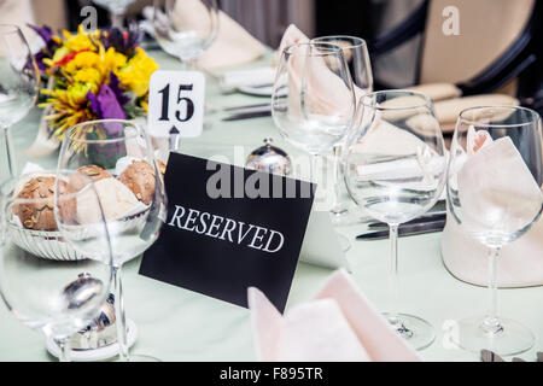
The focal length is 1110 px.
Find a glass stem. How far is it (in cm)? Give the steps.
Location: (393, 275)
Endpoints: (393, 224), (393, 325)
Size in pixels = 325 − 224 = 101 px
Physical size ≈ 8.4 cm
Distance = focal length × physical size ÷ size in pixels = 1110 × 8.4 ÷ 101 = 92.3 cm
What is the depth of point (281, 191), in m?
0.948
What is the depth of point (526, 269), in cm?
96.1
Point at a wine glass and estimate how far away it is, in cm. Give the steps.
Location: (396, 177)
Endpoints: (391, 91), (413, 346)
Size in pixels = √((413 − 391)² + (346 − 91)²) = 256 px
Physical size ≈ 20.7 cm
Distance = focal length × physical size ÷ size in pixels = 1110 × 20.7 ÷ 256 = 89.8 cm
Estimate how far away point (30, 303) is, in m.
0.802
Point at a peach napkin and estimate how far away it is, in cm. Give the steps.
Location: (326, 327)
Endpoints: (251, 321), (419, 357)
Size in pixels = √((419 − 251)² + (357 − 321)²) = 172 px
Physical size ≈ 11.7 cm
Distance = focal length × physical size ÷ size in pixels = 1110 × 11.7 ÷ 172 = 75.5 cm
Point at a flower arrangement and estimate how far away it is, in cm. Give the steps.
Location: (93, 76)
Endpoints: (42, 89), (156, 64)
Size in pixels = √((156 − 42)² + (89 − 64)²) = 117 px
Physical size ≈ 14.1 cm
Distance = focal length × physical size ÷ size in pixels = 1110 × 14.1 ÷ 117 = 133.8 cm
